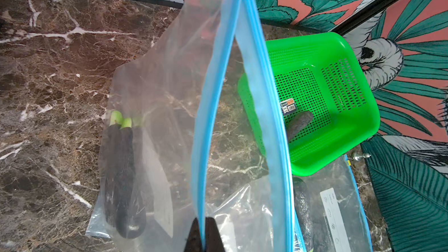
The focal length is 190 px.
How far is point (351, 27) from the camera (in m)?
0.681
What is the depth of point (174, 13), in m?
0.447
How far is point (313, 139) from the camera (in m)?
0.511
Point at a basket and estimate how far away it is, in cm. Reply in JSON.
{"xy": [317, 71], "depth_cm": 58.5}
